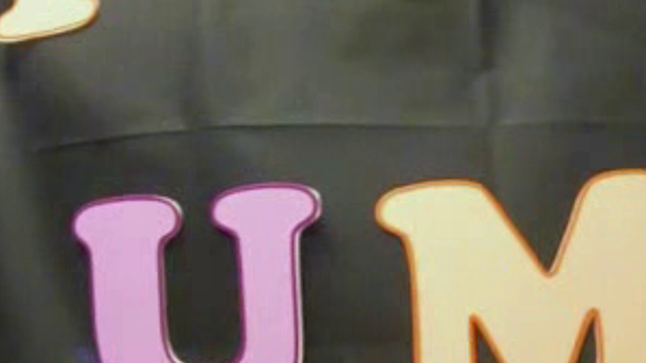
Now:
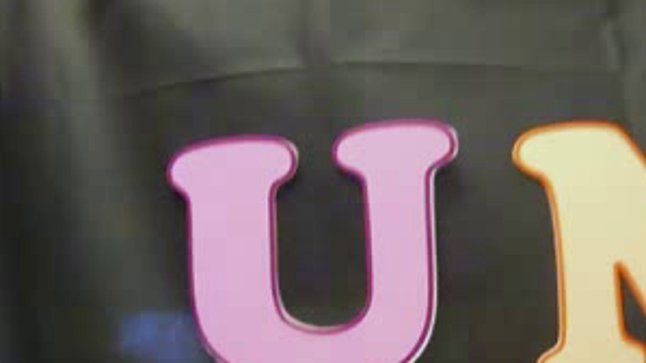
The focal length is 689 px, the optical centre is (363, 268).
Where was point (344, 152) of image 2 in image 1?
[221, 212]
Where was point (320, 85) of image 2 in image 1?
[202, 146]
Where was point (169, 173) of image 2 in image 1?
[73, 227]
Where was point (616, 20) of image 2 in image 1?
[491, 72]
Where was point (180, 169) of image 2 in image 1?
[82, 223]
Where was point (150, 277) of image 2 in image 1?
[61, 320]
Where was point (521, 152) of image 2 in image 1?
[384, 211]
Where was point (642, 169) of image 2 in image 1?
[502, 225]
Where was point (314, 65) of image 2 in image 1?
[197, 127]
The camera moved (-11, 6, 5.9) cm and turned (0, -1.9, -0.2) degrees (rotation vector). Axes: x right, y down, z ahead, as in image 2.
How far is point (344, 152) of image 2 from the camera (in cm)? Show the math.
In image 1: (221, 212)
Lens distortion: too large to triangulate
Depth by eye ~ 68.5 cm
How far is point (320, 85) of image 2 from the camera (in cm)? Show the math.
In image 1: (202, 146)
Lens distortion: too large to triangulate
Depth by eye ~ 70.1 cm
